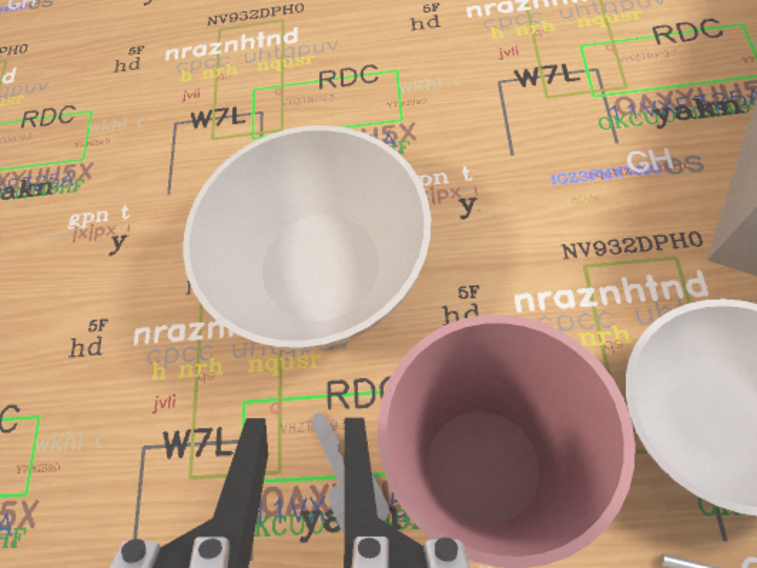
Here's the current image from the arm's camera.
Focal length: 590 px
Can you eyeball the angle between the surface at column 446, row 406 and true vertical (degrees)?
8

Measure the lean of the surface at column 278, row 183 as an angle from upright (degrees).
32

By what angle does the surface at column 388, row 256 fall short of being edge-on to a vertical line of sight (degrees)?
48

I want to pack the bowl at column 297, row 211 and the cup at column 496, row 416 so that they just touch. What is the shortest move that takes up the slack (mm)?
35

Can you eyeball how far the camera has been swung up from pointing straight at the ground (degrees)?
25

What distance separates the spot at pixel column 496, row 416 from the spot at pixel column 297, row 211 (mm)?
145

